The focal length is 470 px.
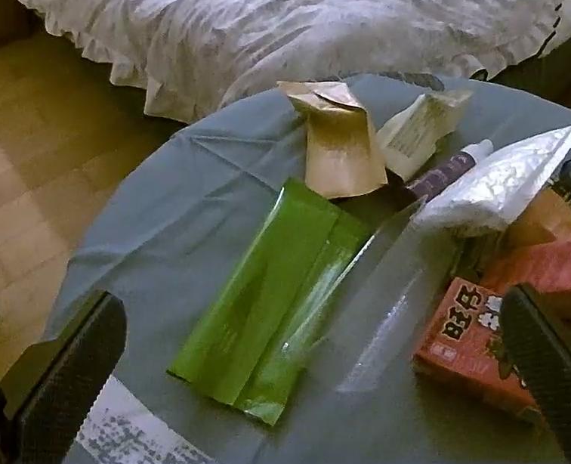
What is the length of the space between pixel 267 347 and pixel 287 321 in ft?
0.06

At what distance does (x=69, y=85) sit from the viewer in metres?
1.36

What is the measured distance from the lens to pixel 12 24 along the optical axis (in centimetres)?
148.7

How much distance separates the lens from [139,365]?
9.05 inches

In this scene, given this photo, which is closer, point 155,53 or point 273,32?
point 273,32

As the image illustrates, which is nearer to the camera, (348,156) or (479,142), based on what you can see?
(348,156)

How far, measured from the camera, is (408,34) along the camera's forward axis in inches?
24.02

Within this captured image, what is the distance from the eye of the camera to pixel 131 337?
0.785ft

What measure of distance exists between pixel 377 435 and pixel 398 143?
201mm

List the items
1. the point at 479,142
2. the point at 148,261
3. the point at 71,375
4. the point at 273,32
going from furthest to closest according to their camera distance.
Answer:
the point at 273,32
the point at 479,142
the point at 148,261
the point at 71,375

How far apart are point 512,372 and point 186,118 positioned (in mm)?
788

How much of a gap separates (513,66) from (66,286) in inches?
33.83

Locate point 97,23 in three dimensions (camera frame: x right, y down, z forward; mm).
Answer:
(-461, -480, 968)

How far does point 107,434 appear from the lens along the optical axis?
20.2cm

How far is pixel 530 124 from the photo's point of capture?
39.4 centimetres

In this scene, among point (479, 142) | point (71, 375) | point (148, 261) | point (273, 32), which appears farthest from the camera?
point (273, 32)

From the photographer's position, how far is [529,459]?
202mm

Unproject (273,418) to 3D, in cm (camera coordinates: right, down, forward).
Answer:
(-0.7, 9.2, 21.7)

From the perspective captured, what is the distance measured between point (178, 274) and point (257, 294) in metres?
0.05

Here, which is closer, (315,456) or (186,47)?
(315,456)

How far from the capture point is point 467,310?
0.735ft

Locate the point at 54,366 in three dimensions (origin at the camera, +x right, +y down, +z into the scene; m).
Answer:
(-0.045, 0.028, 0.081)

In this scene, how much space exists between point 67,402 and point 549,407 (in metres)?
0.10
